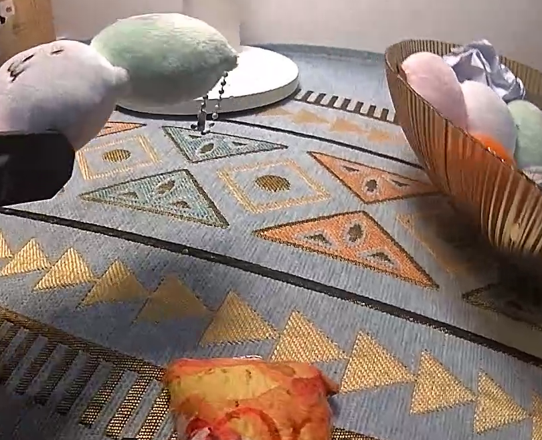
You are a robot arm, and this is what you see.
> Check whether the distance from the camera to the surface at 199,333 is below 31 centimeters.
yes
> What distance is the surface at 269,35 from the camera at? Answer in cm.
Approximately 40.0 centimeters.
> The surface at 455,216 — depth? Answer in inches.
Maybe 8.7 inches.
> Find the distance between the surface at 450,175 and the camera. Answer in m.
It's roughly 0.160 meters from the lens.
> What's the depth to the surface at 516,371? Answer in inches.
I'd estimate 5.6 inches.
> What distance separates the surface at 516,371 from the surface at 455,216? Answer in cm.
Looks like 10.0 centimeters.
